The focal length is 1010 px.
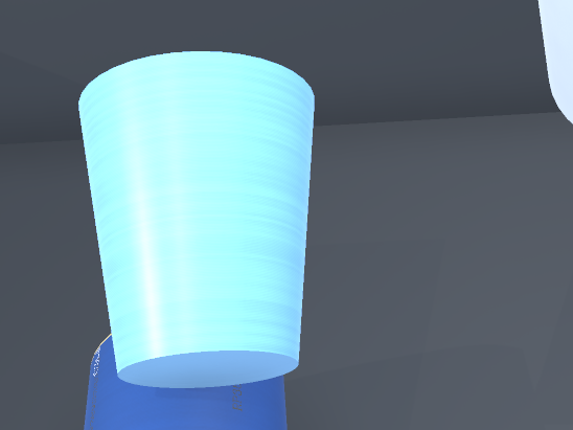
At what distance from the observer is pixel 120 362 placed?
0.31 metres

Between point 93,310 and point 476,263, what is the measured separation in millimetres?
182

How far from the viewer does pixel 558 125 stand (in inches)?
21.98

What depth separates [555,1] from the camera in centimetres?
36.6

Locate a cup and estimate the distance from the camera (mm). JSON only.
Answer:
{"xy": [201, 215], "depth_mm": 306}

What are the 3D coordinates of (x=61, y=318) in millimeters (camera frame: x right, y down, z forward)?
(-103, 47, 471)

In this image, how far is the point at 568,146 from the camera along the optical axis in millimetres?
545

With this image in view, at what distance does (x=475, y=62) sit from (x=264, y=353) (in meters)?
0.29

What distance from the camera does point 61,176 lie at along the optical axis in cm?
54.1

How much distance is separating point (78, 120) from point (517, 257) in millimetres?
244

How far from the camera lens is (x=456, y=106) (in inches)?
22.04

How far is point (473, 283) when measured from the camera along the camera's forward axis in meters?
0.48

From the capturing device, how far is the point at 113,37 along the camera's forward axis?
20.38 inches

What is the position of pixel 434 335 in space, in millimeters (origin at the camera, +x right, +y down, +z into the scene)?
(67, 54, 455)
